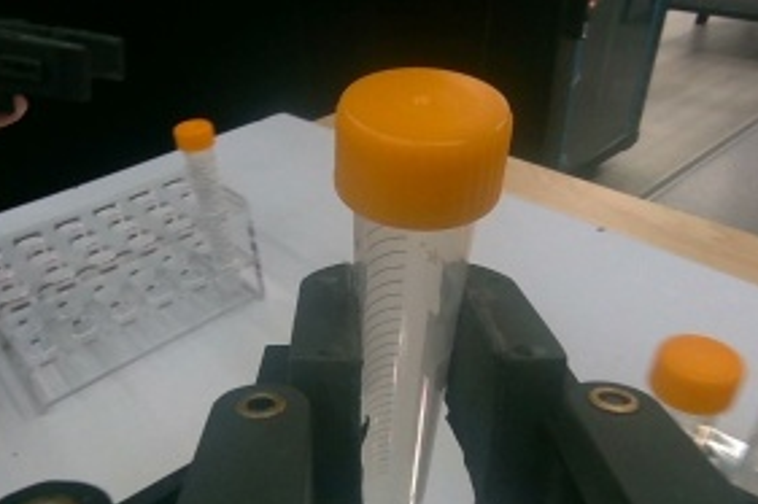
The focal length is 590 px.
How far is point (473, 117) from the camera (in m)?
0.064
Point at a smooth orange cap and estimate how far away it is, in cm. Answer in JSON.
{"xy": [697, 367], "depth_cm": 14.6}
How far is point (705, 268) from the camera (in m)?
0.398
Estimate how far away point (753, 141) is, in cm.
220.5
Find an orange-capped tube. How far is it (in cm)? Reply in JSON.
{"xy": [422, 122], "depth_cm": 6.3}
